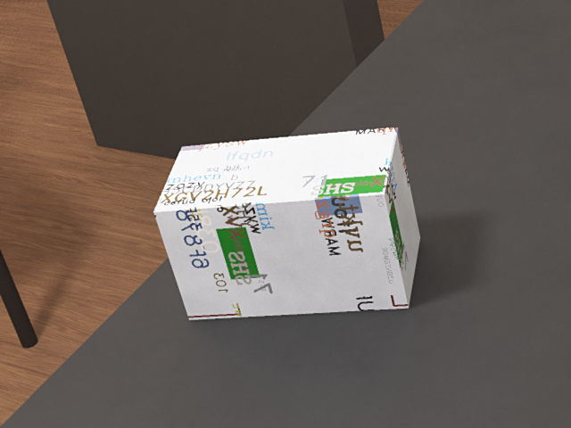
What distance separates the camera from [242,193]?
0.705m

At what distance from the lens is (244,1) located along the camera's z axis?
2274 millimetres

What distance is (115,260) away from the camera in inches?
93.84

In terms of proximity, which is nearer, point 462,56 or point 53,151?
point 462,56

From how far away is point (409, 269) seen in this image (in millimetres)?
729

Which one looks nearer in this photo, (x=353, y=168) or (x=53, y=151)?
(x=353, y=168)

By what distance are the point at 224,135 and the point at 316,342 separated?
180.7 centimetres

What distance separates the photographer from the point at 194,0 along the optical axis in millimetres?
2338

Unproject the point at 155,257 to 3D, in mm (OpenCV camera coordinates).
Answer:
(-226, 75, 2365)

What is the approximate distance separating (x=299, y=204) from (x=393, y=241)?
5.2 centimetres

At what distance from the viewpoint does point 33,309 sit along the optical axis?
231.5 centimetres

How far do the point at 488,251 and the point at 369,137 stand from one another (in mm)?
93

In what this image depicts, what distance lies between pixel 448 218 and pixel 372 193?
11.2 centimetres

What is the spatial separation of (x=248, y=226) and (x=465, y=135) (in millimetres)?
200

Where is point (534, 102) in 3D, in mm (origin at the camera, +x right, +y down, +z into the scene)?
(158, -71, 861)

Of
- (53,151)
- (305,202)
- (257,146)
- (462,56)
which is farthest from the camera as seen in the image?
(53,151)

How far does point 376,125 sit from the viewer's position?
2.886 feet

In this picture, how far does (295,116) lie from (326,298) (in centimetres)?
165.8

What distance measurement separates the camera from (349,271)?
71.0 cm

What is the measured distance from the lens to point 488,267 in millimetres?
733

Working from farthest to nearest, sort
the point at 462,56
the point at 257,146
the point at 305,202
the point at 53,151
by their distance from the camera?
the point at 53,151 → the point at 462,56 → the point at 257,146 → the point at 305,202

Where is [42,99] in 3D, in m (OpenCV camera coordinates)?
(-0.531, -0.250, 2.964)

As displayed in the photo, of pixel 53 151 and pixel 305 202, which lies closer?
pixel 305 202
